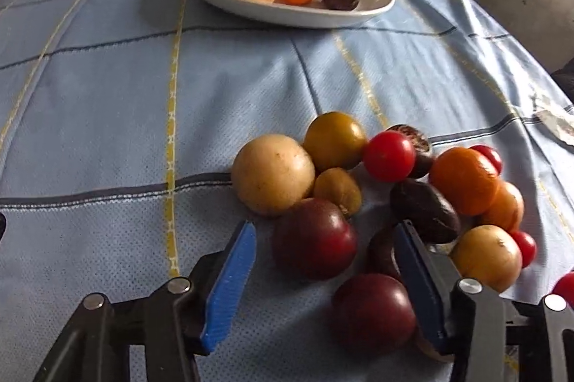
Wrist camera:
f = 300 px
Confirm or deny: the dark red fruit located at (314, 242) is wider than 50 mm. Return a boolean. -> false
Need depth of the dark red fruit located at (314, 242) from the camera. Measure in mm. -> about 127 mm
